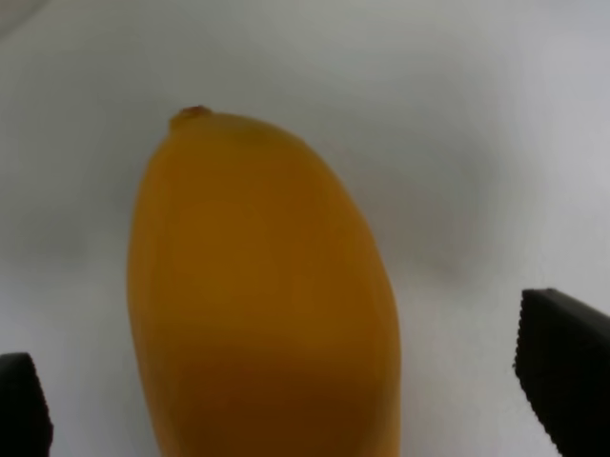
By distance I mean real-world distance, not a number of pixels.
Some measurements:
- distance between the spot at 477,88 and the spot at 426,111: 1.5cm.
- the spot at 426,111 range from camera: 16.2cm.
- depth at the spot at 325,36: 15.3cm.
- distance camera to the spot at 477,88: 16.1cm.
- the spot at 604,150 ↔ the spot at 459,72 distance: 4.7cm.
